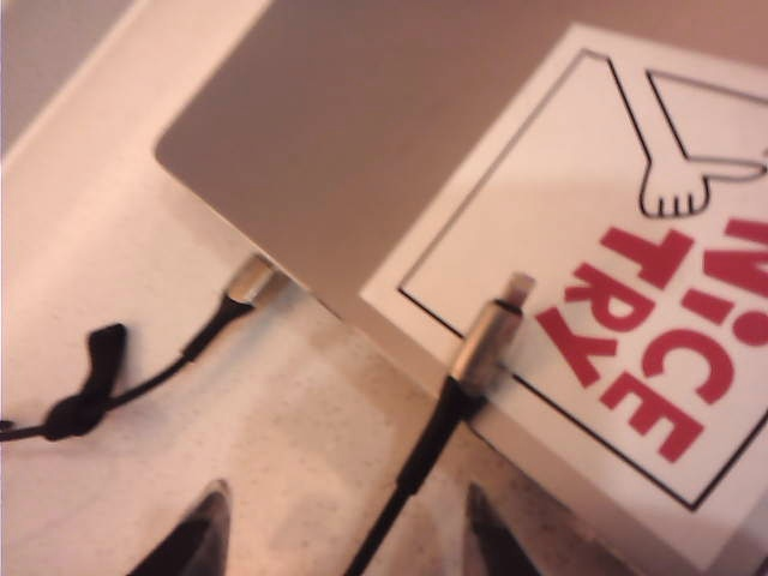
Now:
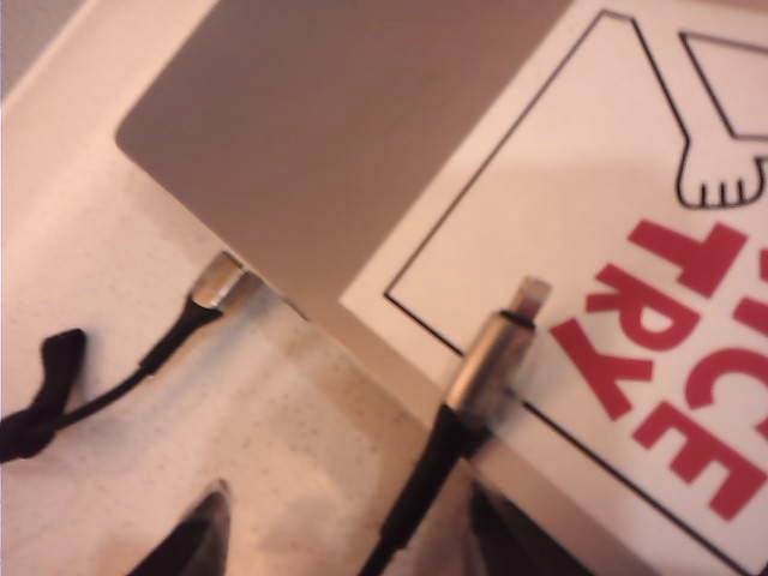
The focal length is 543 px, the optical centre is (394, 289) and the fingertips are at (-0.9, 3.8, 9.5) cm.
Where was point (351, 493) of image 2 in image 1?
[368, 459]
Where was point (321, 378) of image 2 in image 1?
[341, 363]
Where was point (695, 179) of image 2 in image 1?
[654, 193]
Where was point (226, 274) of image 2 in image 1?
[257, 273]
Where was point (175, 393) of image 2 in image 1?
[212, 378]
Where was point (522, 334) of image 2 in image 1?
[512, 319]
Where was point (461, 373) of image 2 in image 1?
[462, 352]
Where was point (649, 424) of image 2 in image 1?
[613, 390]
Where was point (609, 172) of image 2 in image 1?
[585, 187]
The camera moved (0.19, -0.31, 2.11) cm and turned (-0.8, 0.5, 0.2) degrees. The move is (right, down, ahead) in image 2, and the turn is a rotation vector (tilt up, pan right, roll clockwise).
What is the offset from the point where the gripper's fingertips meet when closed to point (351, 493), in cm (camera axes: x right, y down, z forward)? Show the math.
In image 1: (368, 459)
Lens distortion: small
With the camera's turn undone = (368, 459) rotated by (0.8, -0.5, -0.2) degrees = (364, 451)
Disparity in y = 451 - 493 = -42 px
Pixels from centre = 451 - 289 = 162 px
Depth = (focal length * move down - pixels from centre * move ahead) / disparity = (543 * (-0.31) - 162 * 2.11) / (-42) = (-168.33 - 341.82) / (-42) = -510.15 / (-42) = 12.1 cm
Right of the camera = (x - centre x) * depth / focal length = (351 - 394) * 12.1 / 543 = -1.0 cm
Down from the camera = (y - centre y) * depth / focal length = (493 - 289) * 12.1 / 543 = 4.5 cm
From the fingertips = (right, down, depth) - fingertips = (-1.0, 4.5, 12.1) - (-0.9, 3.8, 9.5) = (-0.1, 0.7, 2.6) cm
Between the fingers? no
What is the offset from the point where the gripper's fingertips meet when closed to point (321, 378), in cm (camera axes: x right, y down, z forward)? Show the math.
In image 1: (341, 363)
Lens distortion: small
With the camera's turn undone = (341, 363) rotated by (0.8, -0.5, -0.2) degrees = (337, 356)
Disparity in y = 356 - 378 = -22 px
Pixels from centre = 356 - 289 = 67 px
Depth = (focal length * move down - pixels from centre * move ahead) / disparity = (543 * (-0.31) - 67 * 2.11) / (-22) = (-168.33 - 141.37) / (-22) = -309.7 / (-22) = 14.1 cm
Right of the camera = (x - centre x) * depth / focal length = (321 - 394) * 14.1 / 543 = -1.9 cm
Down from the camera = (y - centre y) * depth / focal length = (378 - 289) * 14.1 / 543 = 2.3 cm
From the fingertips = (right, down, depth) - fingertips = (-1.9, 2.3, 14.1) - (-0.9, 3.8, 9.5) = (-1.0, -1.5, 4.6) cm
Between the fingers? no
